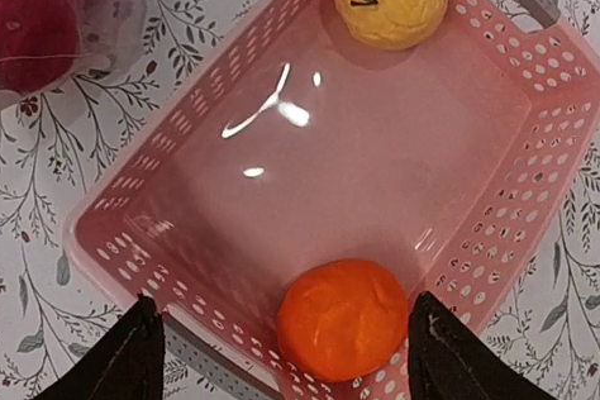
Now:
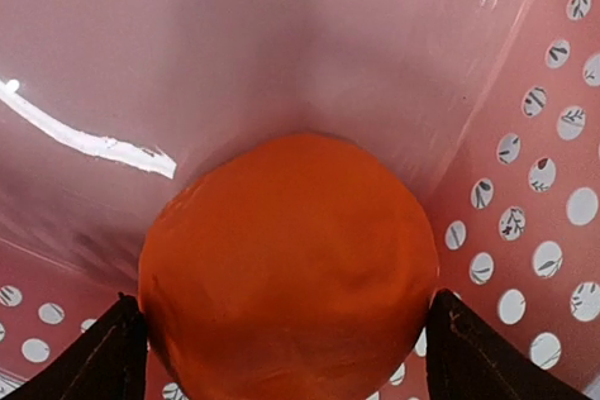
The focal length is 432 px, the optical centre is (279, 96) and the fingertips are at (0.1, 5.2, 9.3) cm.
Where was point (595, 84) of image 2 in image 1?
[463, 271]
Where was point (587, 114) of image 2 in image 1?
[459, 281]
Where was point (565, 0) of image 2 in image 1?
[461, 241]
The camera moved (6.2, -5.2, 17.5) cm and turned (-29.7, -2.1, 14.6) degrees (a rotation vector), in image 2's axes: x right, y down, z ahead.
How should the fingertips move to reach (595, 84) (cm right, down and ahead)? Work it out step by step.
In image 1: (463, 271)
Lens distortion: large, but it mostly cancels out here
Without the rotation = (463, 271) rotated by (29.7, 2.1, -14.6) degrees = (483, -11)
Parallax in x = 483 - 595 = -112 px
Pixels from centre = 483 - 279 = 204 px
Depth = (focal length * move right - pixels from centre * move ahead) / parallax = (432 * 6.2 - 204 * 17.5) / (-112) = (2678.4 - 3570) / (-112) = -891.6 / (-112) = 8.0 cm
Right of the camera ~ 7.2 cm
Down from the camera ~ -0.3 cm
Offset = (right, down, depth) - fingertips = (7.2, -0.3, 8.0) - (0.1, 5.2, 9.3) = (7.1, -5.5, -1.3) cm
Between the fingers? no
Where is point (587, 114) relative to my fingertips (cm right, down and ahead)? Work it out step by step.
In image 1: (459, 281)
Lens distortion: too large to triangulate
Depth by eye ~ 8.3 cm
Right of the camera ~ 7.2 cm
Down from the camera ~ 0.4 cm
Offset = (right, down, depth) - fingertips = (7.2, 0.4, 8.3) - (0.1, 5.2, 9.3) = (7.1, -4.8, -1.0) cm
Between the fingers? no
